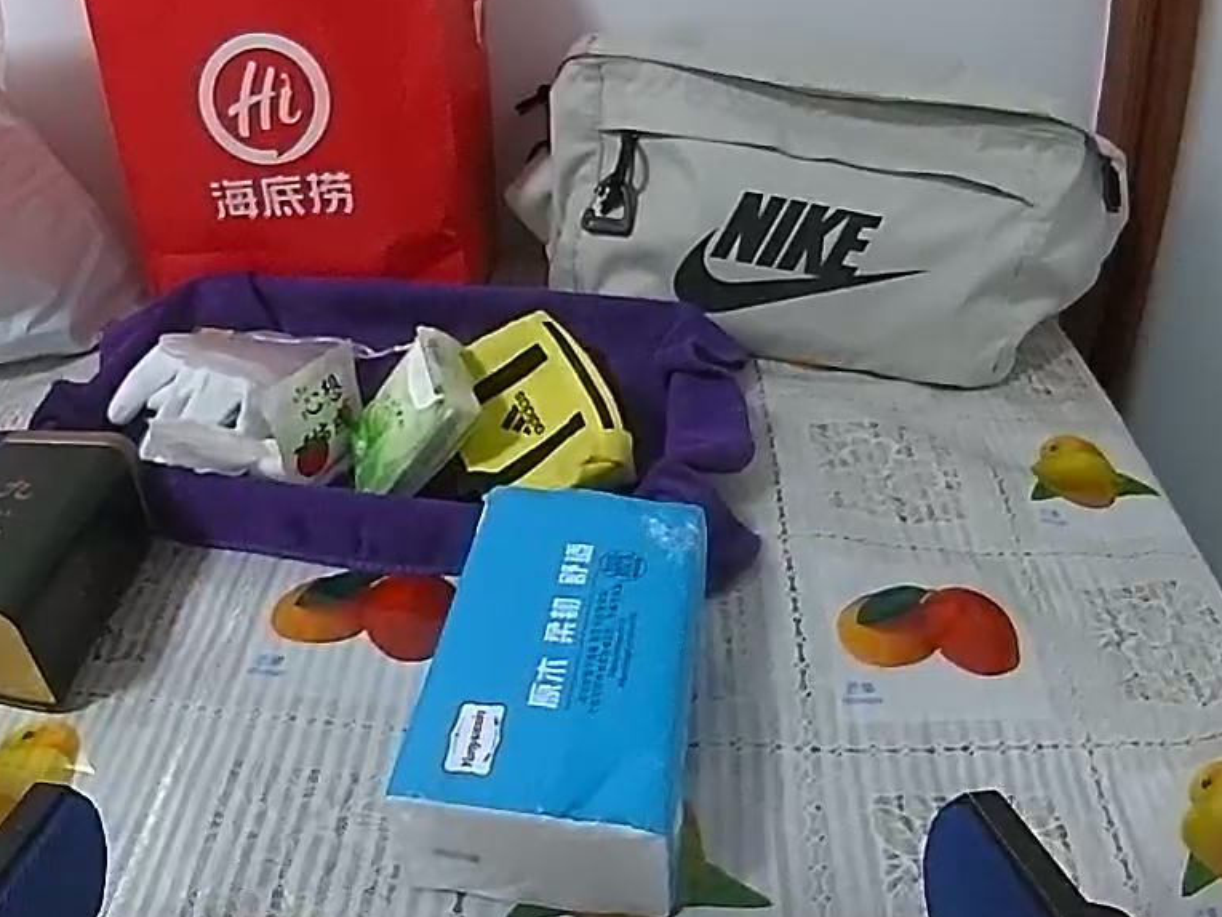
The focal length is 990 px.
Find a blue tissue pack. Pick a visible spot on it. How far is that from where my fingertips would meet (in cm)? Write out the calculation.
Where the fingertips would meet: at (525, 785), depth ≈ 12.9 cm
Blue tissue pack: at (536, 780), depth ≈ 28.7 cm
Ahead = object depth - fingertip depth = 28.7 - 12.9 = 15.8 cm
Right of the fingertips ≈ 0.5 cm
Down from the fingertips ≈ 4.3 cm
Total distance = √(ahead² + right² + down²) = √(15.8² + 0.5² + 4.3²) = 16.4 cm
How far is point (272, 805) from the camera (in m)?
0.35
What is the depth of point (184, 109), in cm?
54.6
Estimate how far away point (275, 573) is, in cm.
44.6
